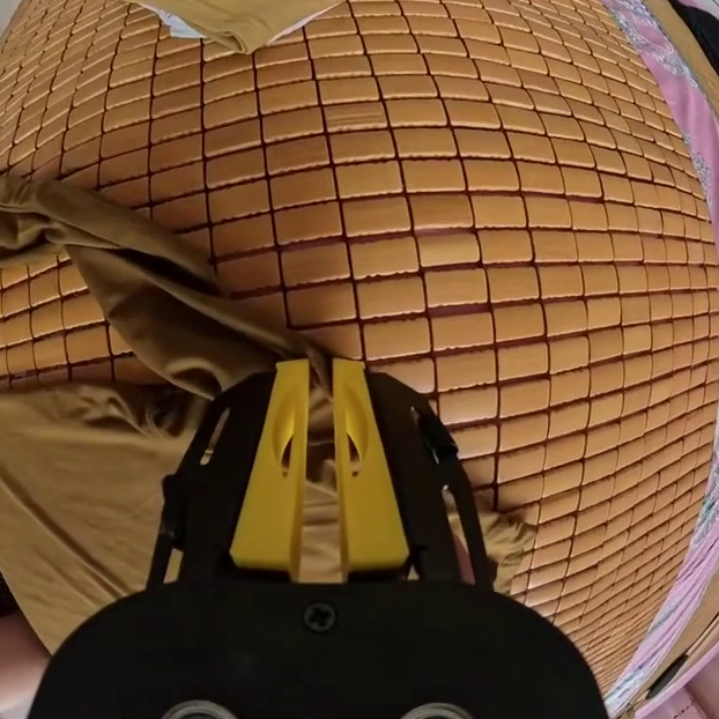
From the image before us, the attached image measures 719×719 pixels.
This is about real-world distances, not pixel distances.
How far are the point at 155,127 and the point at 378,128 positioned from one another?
139mm

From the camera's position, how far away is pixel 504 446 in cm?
18.4

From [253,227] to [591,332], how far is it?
0.22 m

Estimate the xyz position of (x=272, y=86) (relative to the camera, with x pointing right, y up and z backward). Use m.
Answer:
(-0.048, 0.167, -0.151)

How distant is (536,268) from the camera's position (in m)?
0.17

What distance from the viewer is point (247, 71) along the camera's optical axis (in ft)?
0.48

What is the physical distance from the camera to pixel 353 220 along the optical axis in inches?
6.38

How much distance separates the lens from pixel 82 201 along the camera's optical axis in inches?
5.35

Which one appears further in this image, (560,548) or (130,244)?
(560,548)

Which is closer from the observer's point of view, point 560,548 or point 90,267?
point 90,267

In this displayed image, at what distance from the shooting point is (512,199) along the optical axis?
0.17 meters

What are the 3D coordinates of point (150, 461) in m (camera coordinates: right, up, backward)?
(-0.123, -0.062, -0.162)

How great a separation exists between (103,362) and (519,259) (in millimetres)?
254

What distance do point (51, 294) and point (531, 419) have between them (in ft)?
1.04

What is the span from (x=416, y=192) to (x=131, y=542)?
0.953 ft

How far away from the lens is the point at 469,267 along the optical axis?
171 mm

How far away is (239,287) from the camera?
0.526 ft

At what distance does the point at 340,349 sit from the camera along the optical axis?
169mm

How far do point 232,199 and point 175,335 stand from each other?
8.1 centimetres

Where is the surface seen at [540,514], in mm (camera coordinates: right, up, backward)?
(130, -107, -195)
